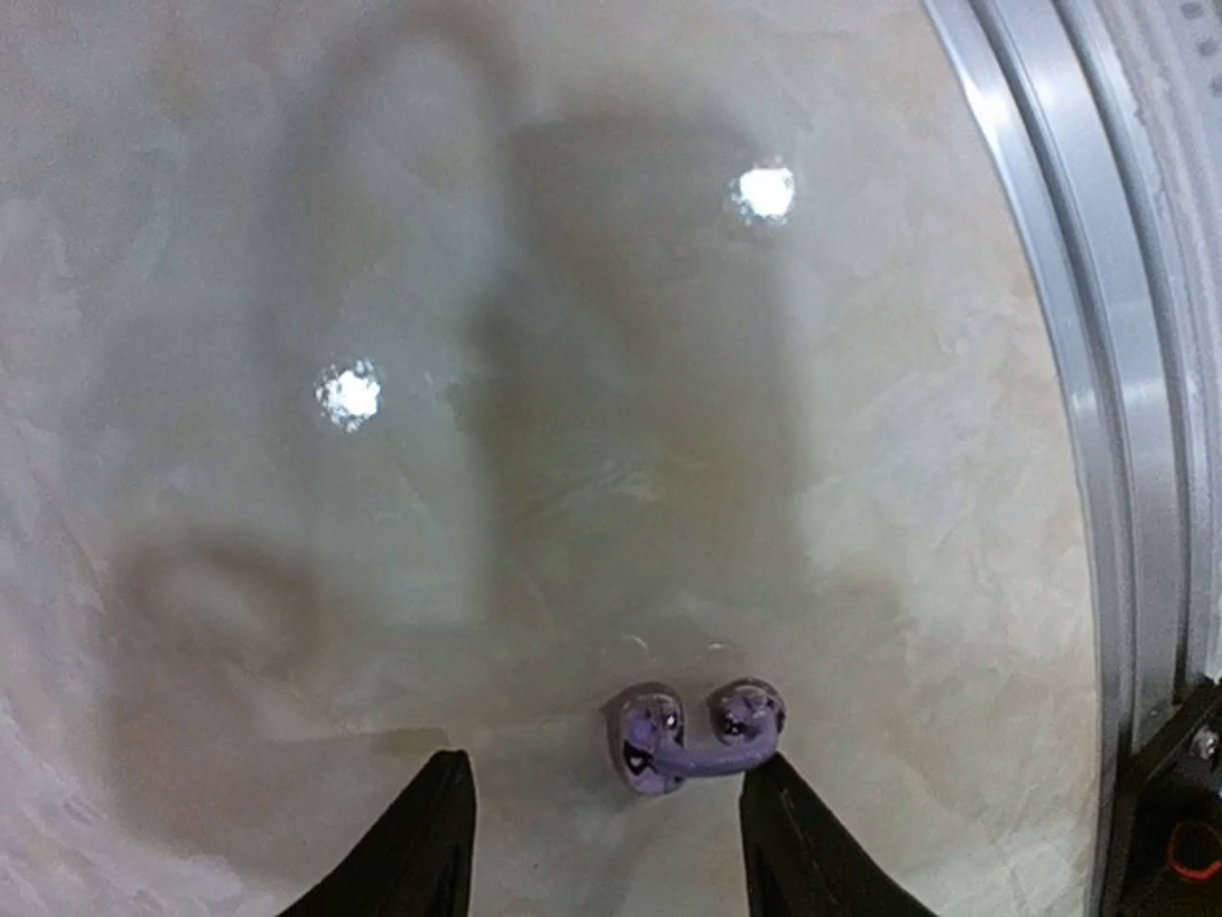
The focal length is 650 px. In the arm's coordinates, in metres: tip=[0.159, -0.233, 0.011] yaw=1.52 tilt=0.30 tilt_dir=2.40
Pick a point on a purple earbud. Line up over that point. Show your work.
Purple earbud: pixel (699, 759)
Spot straight below the gripper: (594, 742)
Offset right in the image ≈ 0.017 m
Offset up in the image ≈ -0.003 m
Image right, in the arm's axes = (cos(yaw), sin(yaw)) = (cos(1.52), sin(1.52)) = (0.051, 0.999)
Image up, in the arm's axes = (-sin(yaw), cos(yaw)) = (-0.999, 0.051)
Move = offset right × image right + offset up × image up = 0.017 × (0.051, 0.999) + (-0.003) × (-0.999, 0.051) = (0.004, 0.017) m
New position = tip + move = (0.159, -0.233) + (0.004, 0.017) = (0.163, -0.216) m
Distance to move = √(0.004² + 0.017²) = 0.017 m
Lined up already (within 0.02 m)? 0.017 < 0.02, so yes
